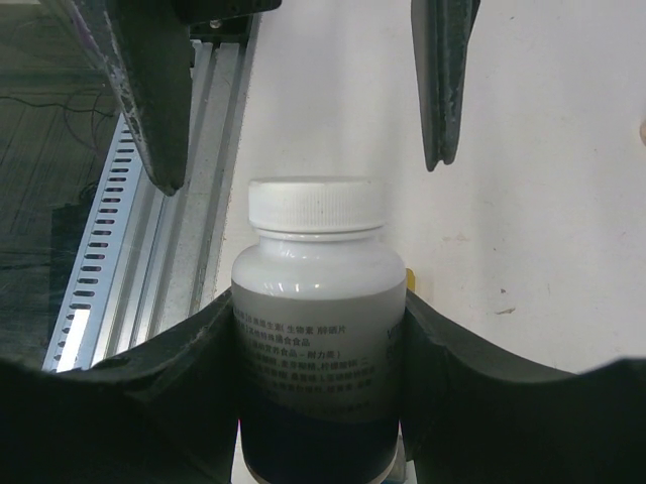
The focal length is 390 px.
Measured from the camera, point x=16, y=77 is 1181 millimeters away.
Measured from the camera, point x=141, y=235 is 341 millimeters away.
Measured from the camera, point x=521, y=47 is 401 millimeters away.
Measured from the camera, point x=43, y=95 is 1145 millimeters away.
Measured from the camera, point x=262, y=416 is 103 millimeters away.
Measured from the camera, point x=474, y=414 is 63 millimeters away.
